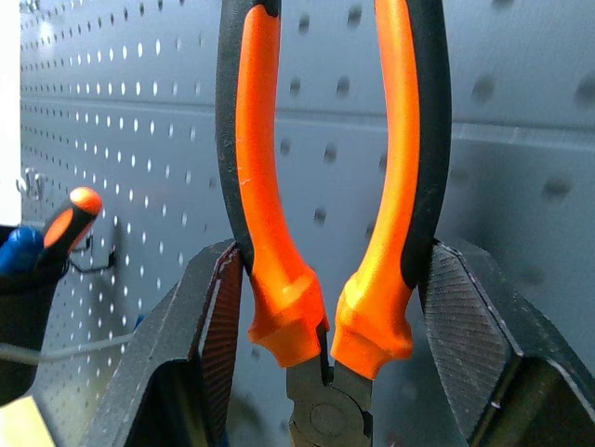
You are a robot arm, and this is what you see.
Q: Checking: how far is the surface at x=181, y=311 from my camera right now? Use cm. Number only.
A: 6.8
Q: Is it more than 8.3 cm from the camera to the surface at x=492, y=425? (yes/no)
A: No.
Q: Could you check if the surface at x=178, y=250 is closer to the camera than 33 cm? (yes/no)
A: Yes.
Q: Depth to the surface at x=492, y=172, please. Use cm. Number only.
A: 11.1
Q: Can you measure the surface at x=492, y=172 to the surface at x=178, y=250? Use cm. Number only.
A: 17.6
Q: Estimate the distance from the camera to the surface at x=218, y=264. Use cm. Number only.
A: 7.9
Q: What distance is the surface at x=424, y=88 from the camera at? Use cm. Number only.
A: 7.1
